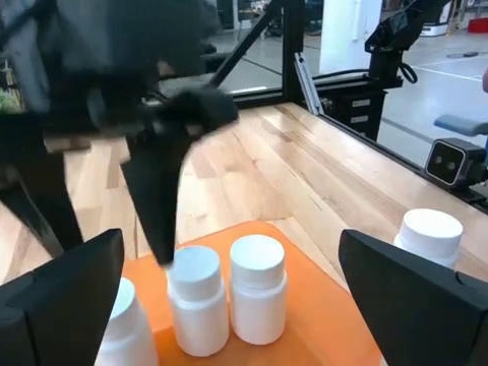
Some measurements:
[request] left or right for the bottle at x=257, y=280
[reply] right
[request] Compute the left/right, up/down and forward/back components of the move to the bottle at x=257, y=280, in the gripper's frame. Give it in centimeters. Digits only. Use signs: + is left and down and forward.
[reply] -2.4, 7.3, 8.1
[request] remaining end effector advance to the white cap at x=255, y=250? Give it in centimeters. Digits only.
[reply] 9.7
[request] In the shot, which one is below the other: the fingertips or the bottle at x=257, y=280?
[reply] The bottle at x=257, y=280
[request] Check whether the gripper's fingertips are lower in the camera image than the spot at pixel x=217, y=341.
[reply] No
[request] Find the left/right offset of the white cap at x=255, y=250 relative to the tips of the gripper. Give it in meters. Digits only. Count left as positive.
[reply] -0.025
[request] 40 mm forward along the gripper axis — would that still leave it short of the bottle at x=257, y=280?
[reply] Yes
